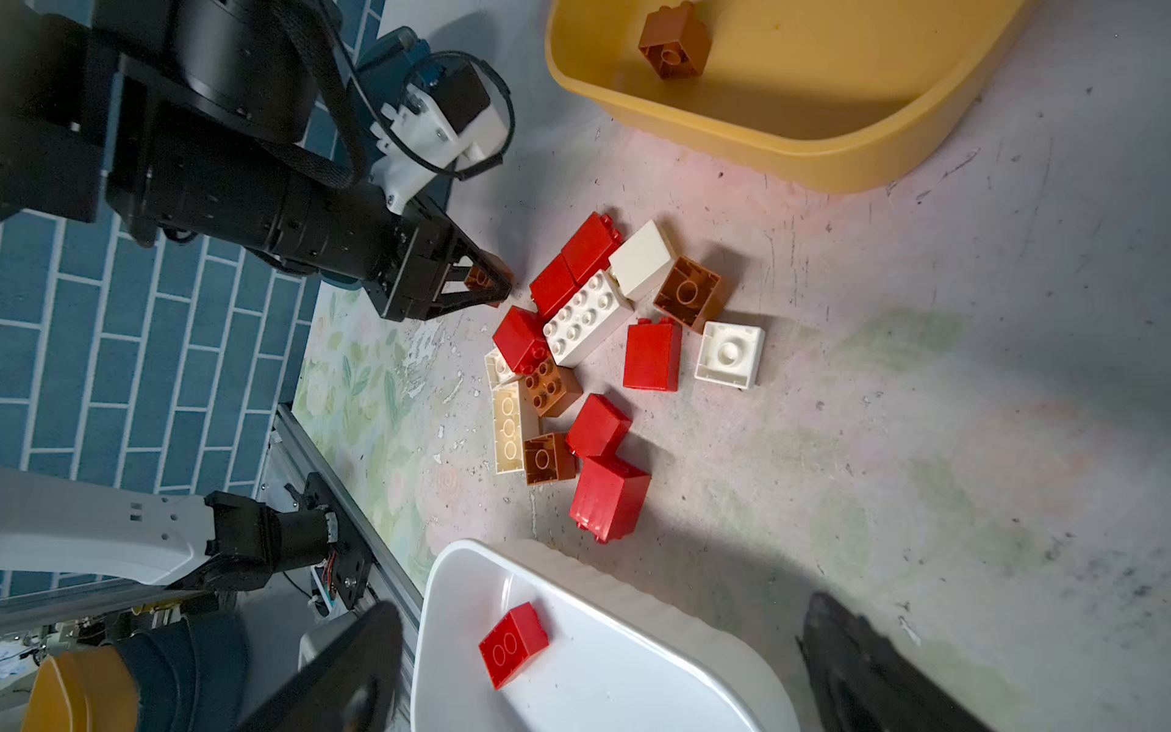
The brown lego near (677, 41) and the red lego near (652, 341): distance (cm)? 16.8 cm
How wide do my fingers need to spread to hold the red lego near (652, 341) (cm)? 3.4 cm
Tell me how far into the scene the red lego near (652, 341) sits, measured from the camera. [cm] 25.9 cm
